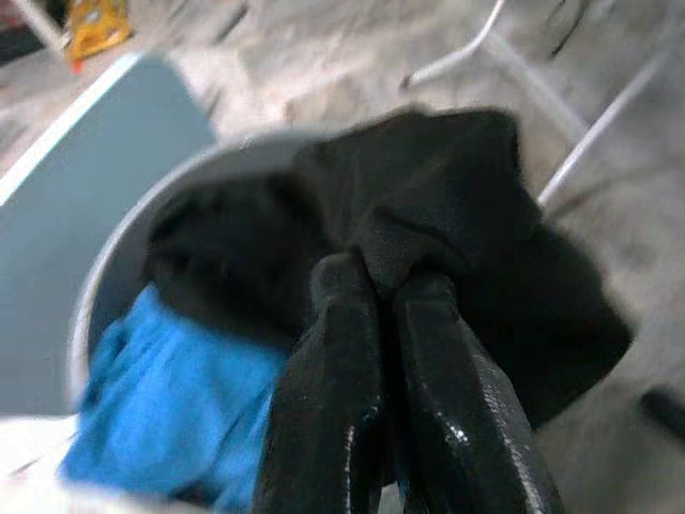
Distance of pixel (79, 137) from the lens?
389 mm.
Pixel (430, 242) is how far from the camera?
92 mm.
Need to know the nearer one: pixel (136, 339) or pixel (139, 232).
Pixel (136, 339).
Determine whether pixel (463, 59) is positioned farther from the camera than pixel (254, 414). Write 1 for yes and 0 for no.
1
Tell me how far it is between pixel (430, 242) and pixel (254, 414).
209 mm.
